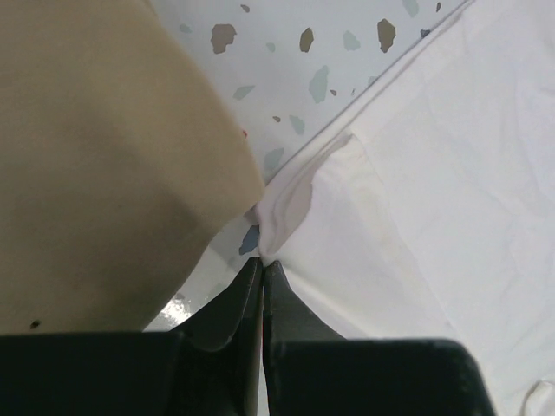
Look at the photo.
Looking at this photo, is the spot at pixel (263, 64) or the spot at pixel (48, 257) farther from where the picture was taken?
The spot at pixel (263, 64) is deeper.
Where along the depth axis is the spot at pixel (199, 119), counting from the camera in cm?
The spot at pixel (199, 119) sits about 10.8 cm away.
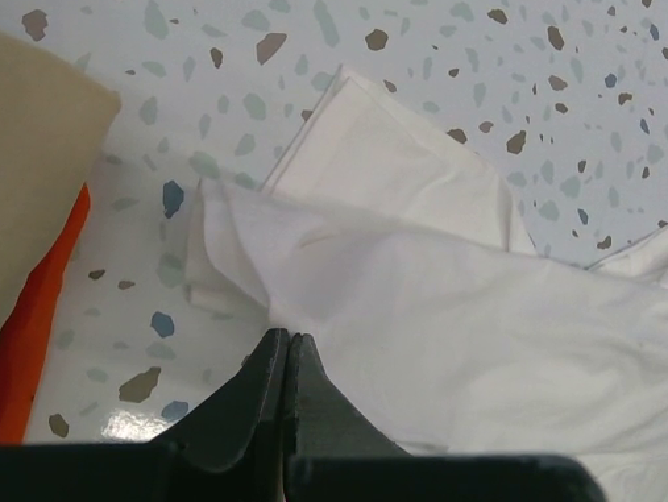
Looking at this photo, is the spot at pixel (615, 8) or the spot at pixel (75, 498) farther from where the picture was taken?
The spot at pixel (615, 8) is deeper.
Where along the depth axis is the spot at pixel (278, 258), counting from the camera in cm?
The spot at pixel (278, 258) sits about 31.6 cm away.
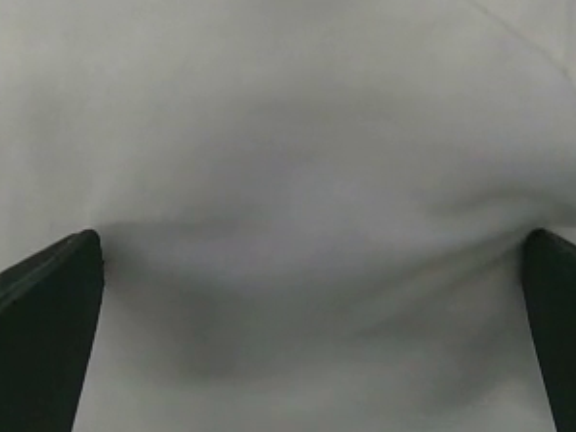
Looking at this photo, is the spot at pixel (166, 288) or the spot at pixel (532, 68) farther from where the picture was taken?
The spot at pixel (166, 288) is deeper.
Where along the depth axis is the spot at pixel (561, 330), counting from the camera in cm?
The spot at pixel (561, 330) sits about 12.8 cm away.
